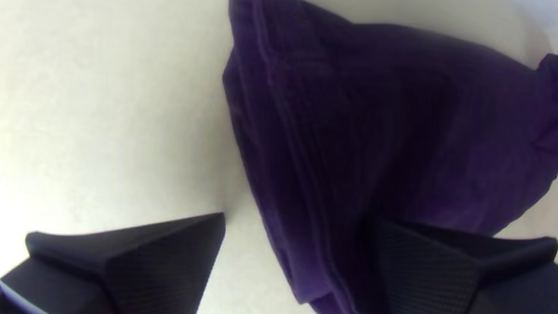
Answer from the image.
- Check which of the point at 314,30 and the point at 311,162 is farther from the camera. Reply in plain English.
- Between the point at 311,162 and the point at 314,30, the one that lies farther from the camera is the point at 314,30.
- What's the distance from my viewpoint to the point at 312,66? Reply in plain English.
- The estimated depth of the point at 312,66 from the camera is 11.4 centimetres.
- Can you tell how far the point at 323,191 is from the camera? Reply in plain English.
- The point at 323,191 is at a depth of 10.0 centimetres.
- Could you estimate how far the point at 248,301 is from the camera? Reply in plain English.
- The point at 248,301 sits 12.0 centimetres from the camera.
